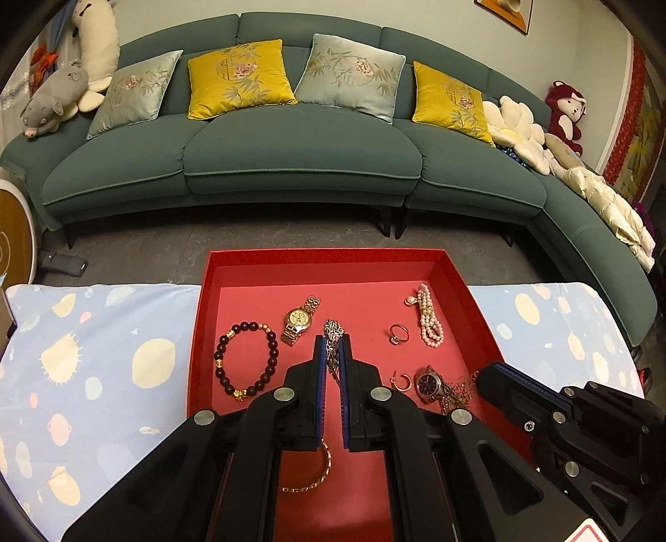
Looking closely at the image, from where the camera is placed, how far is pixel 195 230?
0.868 metres

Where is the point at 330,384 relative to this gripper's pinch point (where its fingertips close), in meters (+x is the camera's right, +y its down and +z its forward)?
(-0.003, 0.049, 0.066)

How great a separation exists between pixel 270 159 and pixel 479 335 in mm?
625

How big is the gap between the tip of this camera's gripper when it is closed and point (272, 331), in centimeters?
10.1

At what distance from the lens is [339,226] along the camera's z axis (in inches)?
38.73

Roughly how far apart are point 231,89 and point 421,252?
939mm

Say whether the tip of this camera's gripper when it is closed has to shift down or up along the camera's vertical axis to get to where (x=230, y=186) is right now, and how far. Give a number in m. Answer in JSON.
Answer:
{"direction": "up", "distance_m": 0.294}

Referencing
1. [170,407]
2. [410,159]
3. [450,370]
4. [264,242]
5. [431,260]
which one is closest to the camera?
[170,407]

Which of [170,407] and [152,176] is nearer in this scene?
[170,407]

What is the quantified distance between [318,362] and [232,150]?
67.6 cm

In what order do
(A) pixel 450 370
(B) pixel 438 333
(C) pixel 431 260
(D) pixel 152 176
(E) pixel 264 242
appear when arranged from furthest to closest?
1. (E) pixel 264 242
2. (D) pixel 152 176
3. (C) pixel 431 260
4. (B) pixel 438 333
5. (A) pixel 450 370

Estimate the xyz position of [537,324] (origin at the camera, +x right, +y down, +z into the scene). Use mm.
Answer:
(283, 61, 274)

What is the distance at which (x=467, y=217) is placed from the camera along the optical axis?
3.948 ft

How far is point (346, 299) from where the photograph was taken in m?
0.259

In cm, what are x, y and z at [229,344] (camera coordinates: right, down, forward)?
(-9.1, 5.6, 20.6)

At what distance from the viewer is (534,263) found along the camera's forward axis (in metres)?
1.057

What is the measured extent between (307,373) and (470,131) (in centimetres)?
122.8

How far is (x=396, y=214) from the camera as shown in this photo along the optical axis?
96.2 centimetres

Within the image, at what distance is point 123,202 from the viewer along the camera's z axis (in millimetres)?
593

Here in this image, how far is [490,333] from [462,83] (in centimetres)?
134.7

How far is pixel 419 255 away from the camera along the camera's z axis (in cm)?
26.0

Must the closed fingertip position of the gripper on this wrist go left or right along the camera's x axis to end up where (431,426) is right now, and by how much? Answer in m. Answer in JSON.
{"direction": "right", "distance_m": 0.030}

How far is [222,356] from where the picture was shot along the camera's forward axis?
0.641ft

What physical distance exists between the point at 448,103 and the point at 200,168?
1.029 meters

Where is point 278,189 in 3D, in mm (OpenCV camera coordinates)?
(-157, -255, 683)

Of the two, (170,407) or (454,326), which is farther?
(454,326)

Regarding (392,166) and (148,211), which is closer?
(392,166)
